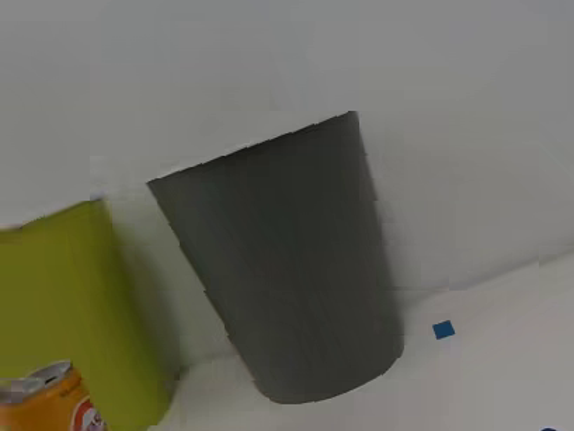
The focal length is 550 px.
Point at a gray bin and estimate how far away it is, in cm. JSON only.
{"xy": [289, 264], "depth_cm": 44.6}
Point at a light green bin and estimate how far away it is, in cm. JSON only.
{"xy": [63, 310], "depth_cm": 48.3}
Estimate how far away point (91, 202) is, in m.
0.509
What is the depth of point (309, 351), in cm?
47.6
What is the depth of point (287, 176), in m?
0.418
